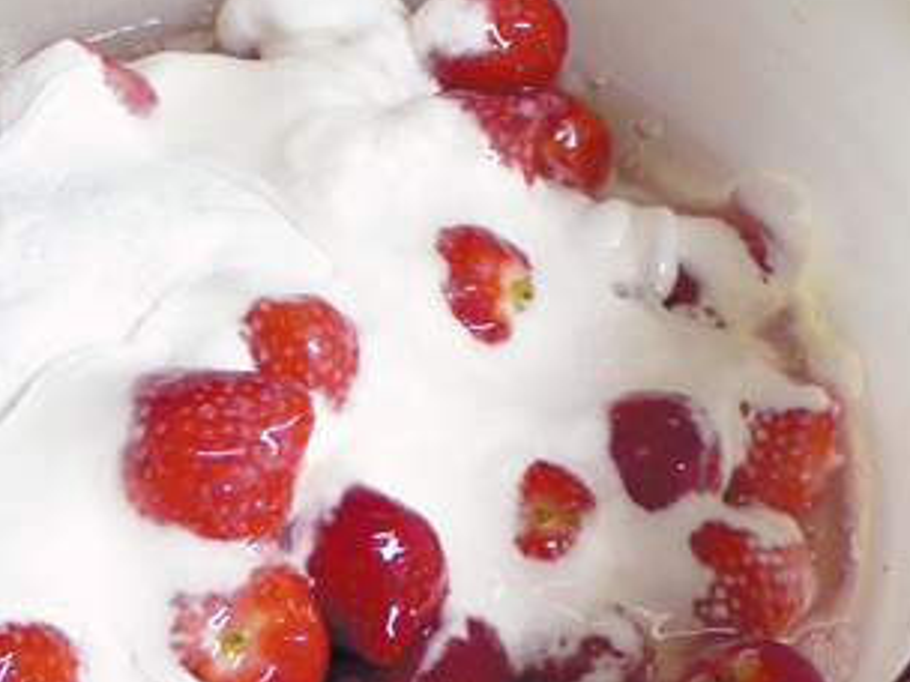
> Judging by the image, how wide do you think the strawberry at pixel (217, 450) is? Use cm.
3.4
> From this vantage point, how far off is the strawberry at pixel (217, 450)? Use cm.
53.5
